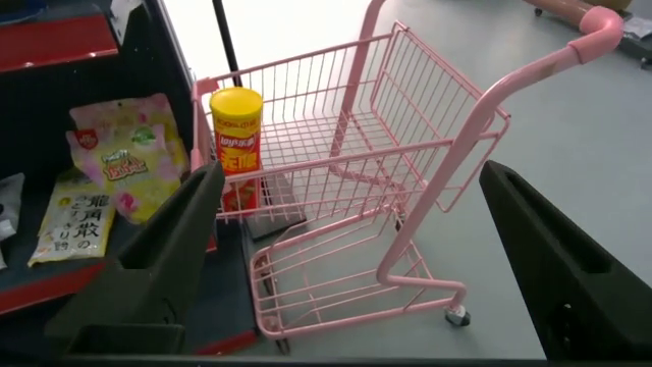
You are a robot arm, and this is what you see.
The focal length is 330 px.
Q: Depth reading at the spot at (486, 247)?
a) 2.053 metres
b) 0.495 metres
c) 1.278 metres
d) 0.795 metres
A: c
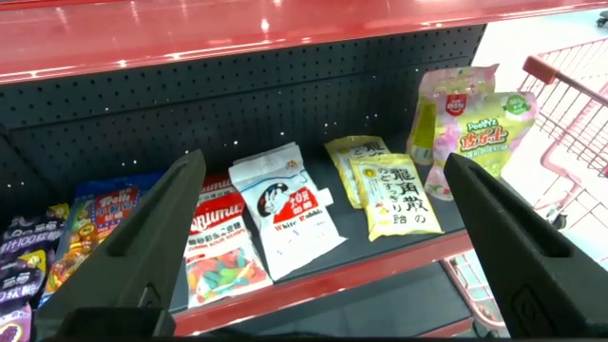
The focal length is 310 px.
Q: Depth reading at the spot at (222, 222)?
a) 2.456 metres
b) 0.513 metres
c) 0.865 metres
d) 1.458 metres
A: b
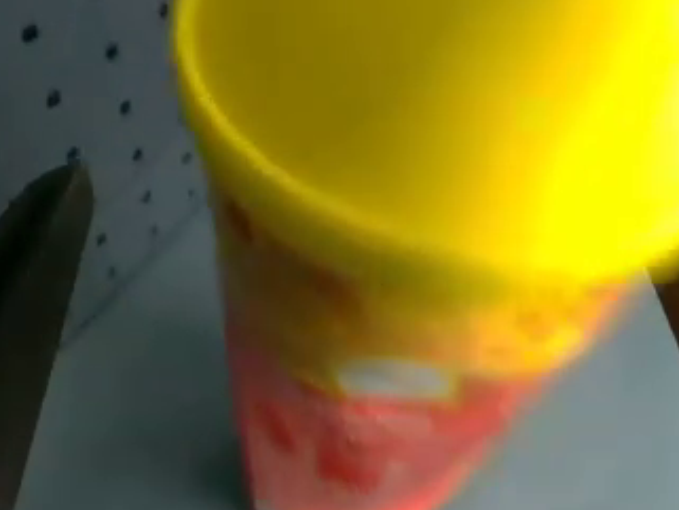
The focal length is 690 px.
Q: Depth reading at the spot at (81, 492)?
a) 0.256 metres
b) 0.525 metres
A: a
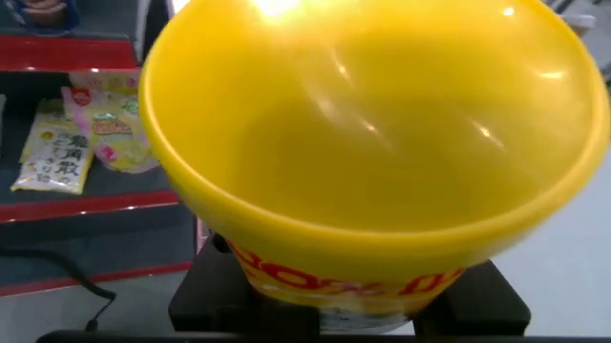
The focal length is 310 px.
Q: Depth reading at the spot at (140, 158)?
a) 0.728 metres
b) 4.701 metres
c) 1.355 metres
d) 2.524 metres
A: a
